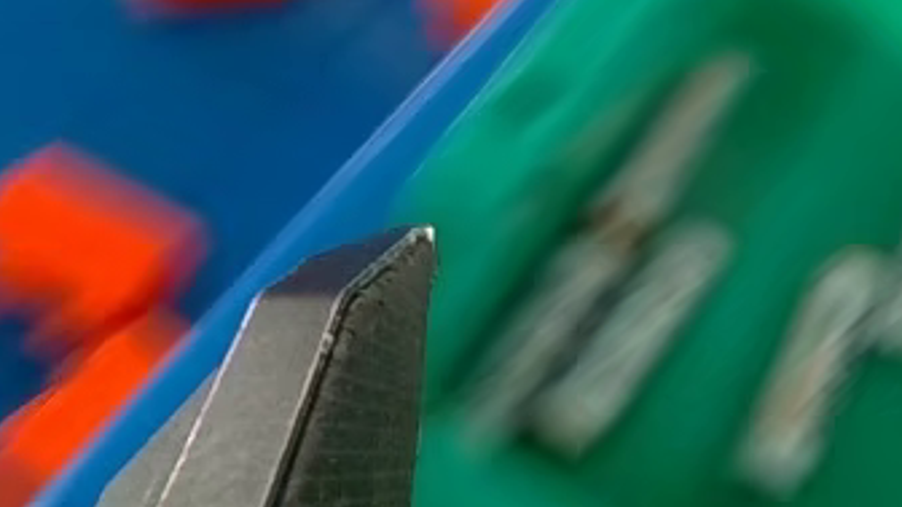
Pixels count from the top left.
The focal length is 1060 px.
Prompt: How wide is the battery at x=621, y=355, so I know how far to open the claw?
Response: around 0.013 m

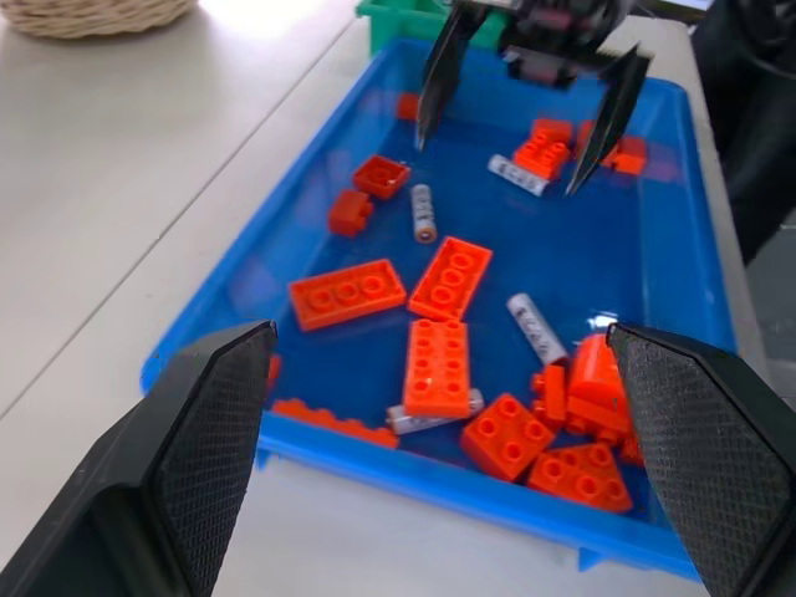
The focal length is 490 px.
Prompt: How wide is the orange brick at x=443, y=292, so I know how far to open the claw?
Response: around 0.029 m

